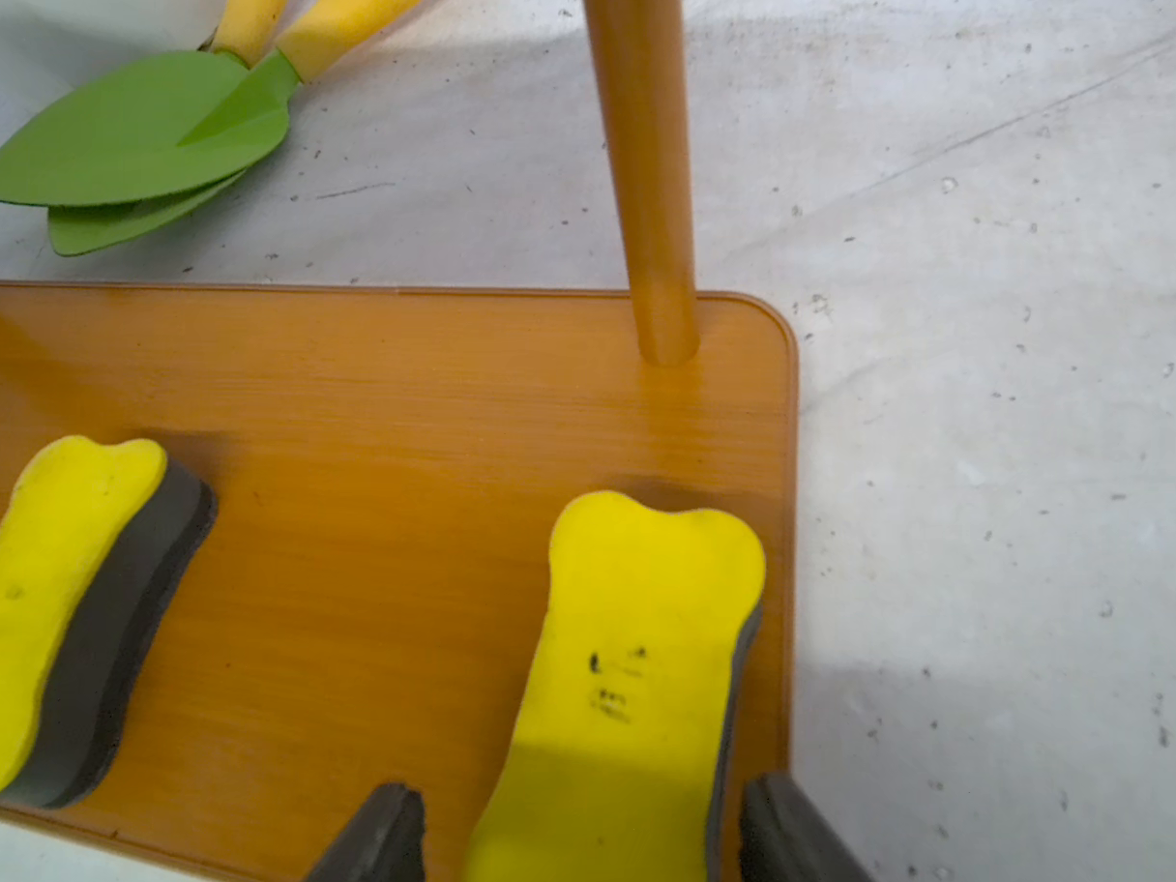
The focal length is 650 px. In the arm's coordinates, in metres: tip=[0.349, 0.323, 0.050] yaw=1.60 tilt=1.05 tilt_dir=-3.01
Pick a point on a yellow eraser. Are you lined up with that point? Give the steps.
Yellow eraser: pixel (590, 863)
Spot straight below the gripper: (584, 815)
Gap right in the picture ~ 0.000 m
Gap up in the picture ~ -0.005 m
Picture right, in the arm's axes = (cos(yaw), sin(yaw)) = (cos(1.60), sin(1.60)) = (-0.029, 1.000)
Picture up, in the arm's axes = (-sin(yaw), cos(yaw)) = (-1.000, -0.029)
Move = gap right * picture right + gap up * picture up = 0.000 * (-0.029, 1.000) + (-0.005) * (-1.000, -0.029) = (0.005, 0.000) m
Goal = tip + move = (0.349, 0.323) + (0.005, 0.000) = (0.354, 0.323) m
Distance to move = sqrt(0.005**2 + 0.000**2) = 0.005 m
Lined up (within 0.02 m)? 0.005 < 0.02, so yes
